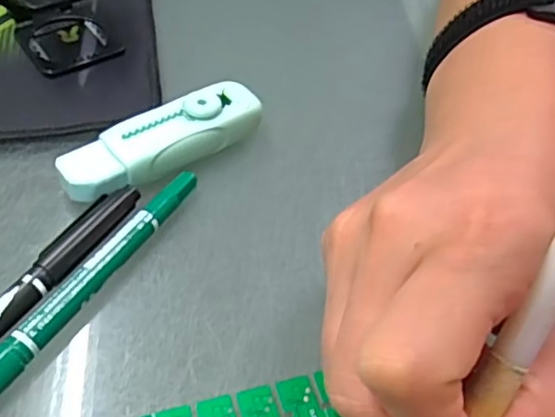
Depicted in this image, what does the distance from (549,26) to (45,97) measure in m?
0.21

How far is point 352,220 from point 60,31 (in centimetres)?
20.2

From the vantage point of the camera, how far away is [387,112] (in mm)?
289

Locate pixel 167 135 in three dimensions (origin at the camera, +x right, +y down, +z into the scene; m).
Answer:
(-0.044, -0.029, 0.241)

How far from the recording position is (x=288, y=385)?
0.622 feet

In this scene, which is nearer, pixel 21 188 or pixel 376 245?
pixel 376 245

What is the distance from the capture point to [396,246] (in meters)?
0.15

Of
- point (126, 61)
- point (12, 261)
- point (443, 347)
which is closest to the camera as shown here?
point (443, 347)

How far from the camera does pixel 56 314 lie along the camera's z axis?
189 mm

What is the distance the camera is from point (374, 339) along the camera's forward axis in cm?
13.3

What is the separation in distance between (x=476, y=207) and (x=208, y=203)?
11.8 cm

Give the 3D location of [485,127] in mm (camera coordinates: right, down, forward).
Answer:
(66, -25, 195)

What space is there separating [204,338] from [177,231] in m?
0.05

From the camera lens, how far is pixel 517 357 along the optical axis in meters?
0.15

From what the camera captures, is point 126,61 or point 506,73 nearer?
point 506,73

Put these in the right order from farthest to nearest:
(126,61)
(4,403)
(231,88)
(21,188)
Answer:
(126,61)
(231,88)
(21,188)
(4,403)

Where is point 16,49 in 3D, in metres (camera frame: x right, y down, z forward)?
(-0.125, -0.075, 0.289)

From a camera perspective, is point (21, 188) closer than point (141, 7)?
Yes

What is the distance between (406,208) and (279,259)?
77mm

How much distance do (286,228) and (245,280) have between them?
3.0 centimetres

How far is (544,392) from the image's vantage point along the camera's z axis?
0.505 ft

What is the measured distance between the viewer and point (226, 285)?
21.5cm

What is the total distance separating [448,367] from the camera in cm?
12.6
